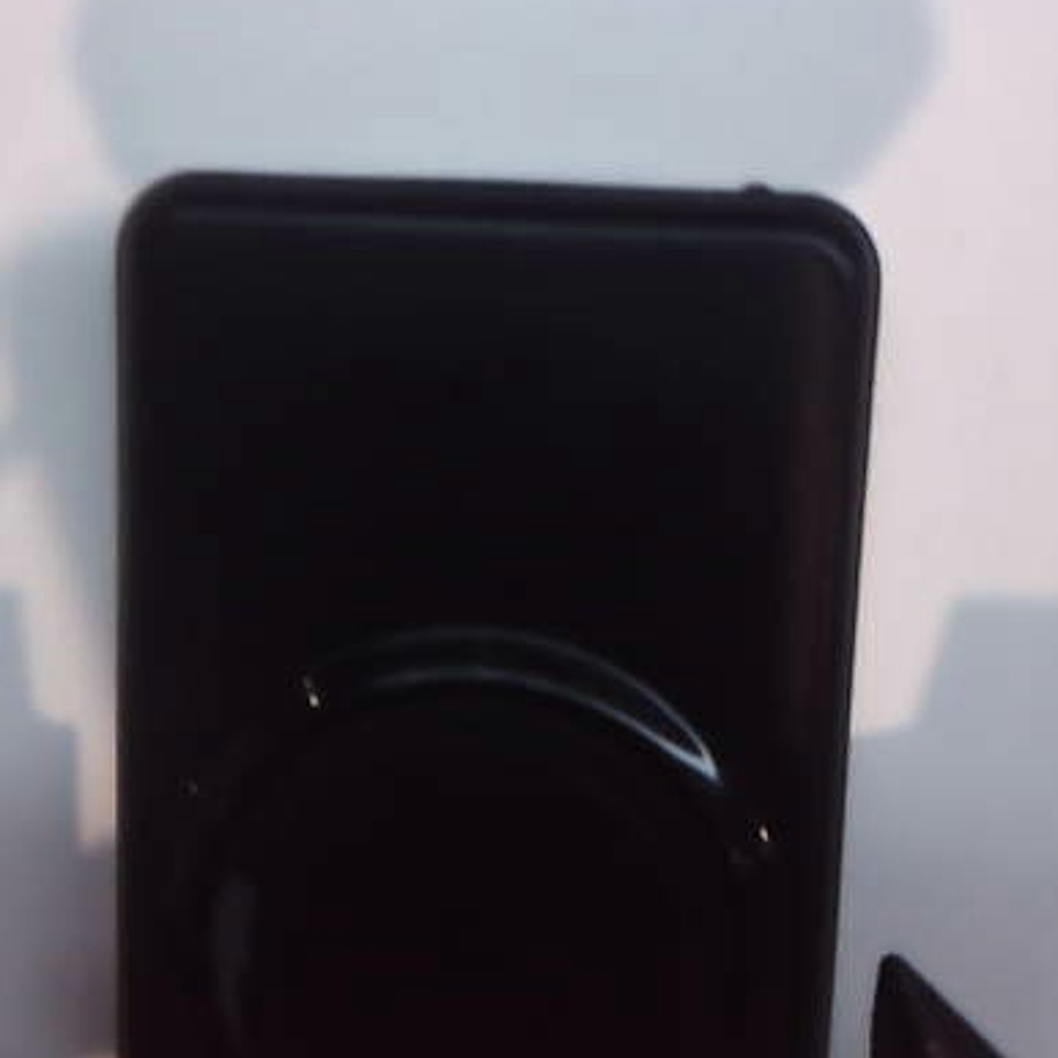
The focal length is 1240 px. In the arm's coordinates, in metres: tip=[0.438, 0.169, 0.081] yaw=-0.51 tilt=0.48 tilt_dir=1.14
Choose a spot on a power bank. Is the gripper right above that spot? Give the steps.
Power bank: at (500, 653)
Spot straight below the gripper: (414, 866)
Error right in the image ≈ 0.007 m
Error up in the image ≈ 0.020 m
Image right, in the arm's axes = (cos(yaw), sin(yaw)) = (cos(-0.51), sin(-0.51)) = (0.873, -0.488)
Image up, in the arm's axes = (-sin(yaw), cos(yaw)) = (0.488, 0.873)
Move = error right × image right + error up × image up = 0.007 × (0.873, -0.488) + 0.020 × (0.488, 0.873) = (0.016, 0.014) m
Target = tip + move = (0.438, 0.169) + (0.016, 0.014) = (0.454, 0.183) m
Distance to move = √(0.016² + 0.014²) = 0.021 m
Lined up (within 0.02 m)? 0.021 ≥ 0.02, so no
